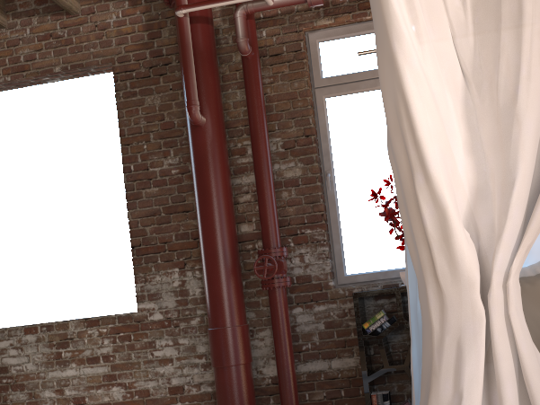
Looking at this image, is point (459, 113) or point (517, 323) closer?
point (517, 323)

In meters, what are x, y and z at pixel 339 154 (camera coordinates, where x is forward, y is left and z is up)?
(5.49, -0.48, 0.33)

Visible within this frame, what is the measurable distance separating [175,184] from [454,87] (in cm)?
397

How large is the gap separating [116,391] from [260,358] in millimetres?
1077

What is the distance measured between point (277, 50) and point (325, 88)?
43 cm

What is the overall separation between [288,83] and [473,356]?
4.01 metres

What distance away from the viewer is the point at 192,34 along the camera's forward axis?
5377 mm

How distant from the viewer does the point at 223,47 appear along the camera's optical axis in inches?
223

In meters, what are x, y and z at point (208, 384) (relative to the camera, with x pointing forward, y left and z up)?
(5.49, 0.42, -1.27)

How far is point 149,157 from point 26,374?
5.93 feet

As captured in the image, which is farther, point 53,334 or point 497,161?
point 53,334

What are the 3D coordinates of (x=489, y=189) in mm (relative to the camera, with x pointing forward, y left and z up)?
(1802, -505, 29)

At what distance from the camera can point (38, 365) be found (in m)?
5.79

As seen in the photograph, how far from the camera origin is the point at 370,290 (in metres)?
5.06

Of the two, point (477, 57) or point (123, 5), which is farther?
point (123, 5)

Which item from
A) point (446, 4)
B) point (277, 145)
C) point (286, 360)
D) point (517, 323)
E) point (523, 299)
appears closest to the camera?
point (517, 323)

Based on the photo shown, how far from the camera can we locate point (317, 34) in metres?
5.57

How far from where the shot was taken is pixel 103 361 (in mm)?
5676

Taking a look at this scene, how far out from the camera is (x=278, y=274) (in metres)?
5.17

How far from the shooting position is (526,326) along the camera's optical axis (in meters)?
1.74

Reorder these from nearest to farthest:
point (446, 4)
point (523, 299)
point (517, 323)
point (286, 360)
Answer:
point (517, 323) < point (446, 4) < point (523, 299) < point (286, 360)

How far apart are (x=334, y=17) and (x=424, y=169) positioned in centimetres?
392

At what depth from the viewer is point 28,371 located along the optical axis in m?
5.81
